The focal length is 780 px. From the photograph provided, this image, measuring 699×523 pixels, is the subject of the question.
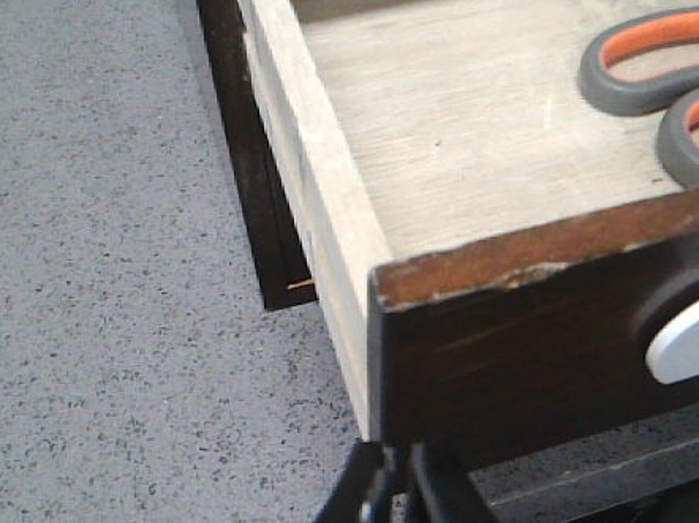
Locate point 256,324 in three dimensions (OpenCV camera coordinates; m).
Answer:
(-0.041, 0.028, 0.351)

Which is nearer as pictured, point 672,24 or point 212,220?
point 672,24

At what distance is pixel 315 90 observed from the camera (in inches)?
6.79

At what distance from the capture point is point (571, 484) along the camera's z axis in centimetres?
29.3

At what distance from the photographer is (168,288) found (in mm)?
367

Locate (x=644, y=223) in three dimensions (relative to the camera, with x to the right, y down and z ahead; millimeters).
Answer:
(49, -6, 126)

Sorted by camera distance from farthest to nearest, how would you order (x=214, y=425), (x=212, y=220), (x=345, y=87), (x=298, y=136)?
1. (x=212, y=220)
2. (x=214, y=425)
3. (x=345, y=87)
4. (x=298, y=136)

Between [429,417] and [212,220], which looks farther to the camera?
[212,220]

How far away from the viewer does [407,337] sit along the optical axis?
0.127 metres

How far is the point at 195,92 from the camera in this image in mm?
466

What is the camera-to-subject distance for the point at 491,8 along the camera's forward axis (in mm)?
290

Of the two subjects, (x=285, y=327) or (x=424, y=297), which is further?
(x=285, y=327)

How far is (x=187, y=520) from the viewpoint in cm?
29.3

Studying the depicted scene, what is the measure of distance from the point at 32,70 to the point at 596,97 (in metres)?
0.360

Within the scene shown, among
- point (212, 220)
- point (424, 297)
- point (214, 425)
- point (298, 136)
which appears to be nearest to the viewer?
point (424, 297)

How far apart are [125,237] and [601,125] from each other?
238mm

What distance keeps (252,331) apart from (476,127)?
0.147 metres

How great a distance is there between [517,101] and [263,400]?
6.22 inches

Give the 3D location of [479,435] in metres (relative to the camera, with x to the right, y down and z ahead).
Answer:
(0.027, 0.036, 0.161)

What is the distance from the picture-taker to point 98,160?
430 millimetres

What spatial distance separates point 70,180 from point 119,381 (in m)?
0.135

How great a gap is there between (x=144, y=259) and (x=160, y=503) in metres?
0.126

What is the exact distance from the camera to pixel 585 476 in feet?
0.959
